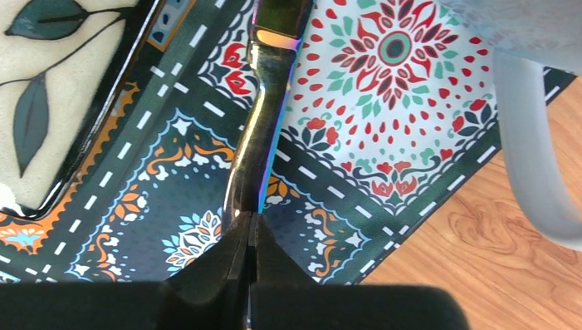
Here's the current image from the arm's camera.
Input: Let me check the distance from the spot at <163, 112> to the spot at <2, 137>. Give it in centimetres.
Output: 5.7 centimetres.
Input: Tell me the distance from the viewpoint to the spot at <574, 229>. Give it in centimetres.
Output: 9.1 centimetres.
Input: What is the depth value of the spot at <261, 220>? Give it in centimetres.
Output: 13.0 centimetres.
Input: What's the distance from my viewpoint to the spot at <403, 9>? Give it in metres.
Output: 0.129 metres.
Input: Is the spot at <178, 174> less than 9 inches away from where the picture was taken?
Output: Yes.
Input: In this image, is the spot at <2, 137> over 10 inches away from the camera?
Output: No.
